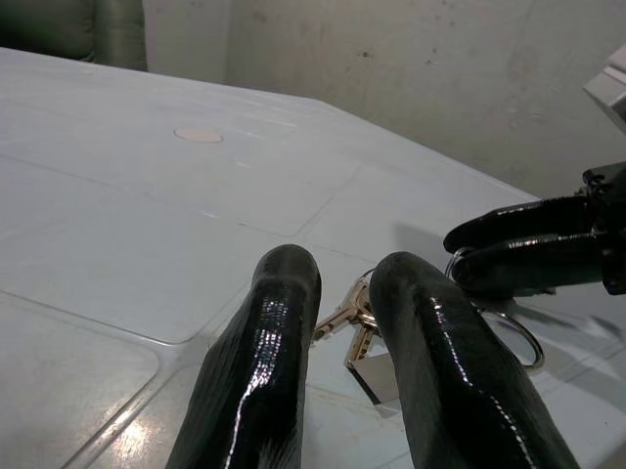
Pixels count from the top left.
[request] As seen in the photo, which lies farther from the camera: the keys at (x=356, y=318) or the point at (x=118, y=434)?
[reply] keys at (x=356, y=318)
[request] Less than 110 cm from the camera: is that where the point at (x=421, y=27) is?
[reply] yes
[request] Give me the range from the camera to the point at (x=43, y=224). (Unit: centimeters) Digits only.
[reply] 20.8
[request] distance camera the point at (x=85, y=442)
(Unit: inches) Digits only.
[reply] 4.6
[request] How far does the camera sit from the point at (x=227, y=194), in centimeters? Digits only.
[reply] 29.9
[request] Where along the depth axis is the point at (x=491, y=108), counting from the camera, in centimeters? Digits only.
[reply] 80.9
